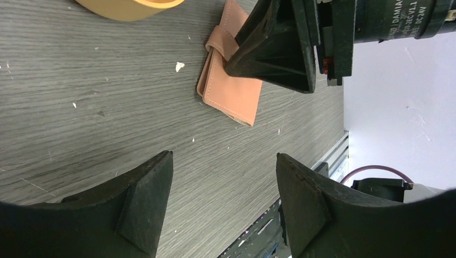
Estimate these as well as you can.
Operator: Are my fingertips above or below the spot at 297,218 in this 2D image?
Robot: Above.
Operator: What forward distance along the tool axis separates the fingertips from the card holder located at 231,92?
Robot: About 9 centimetres.
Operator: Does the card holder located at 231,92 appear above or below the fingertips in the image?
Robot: Above.
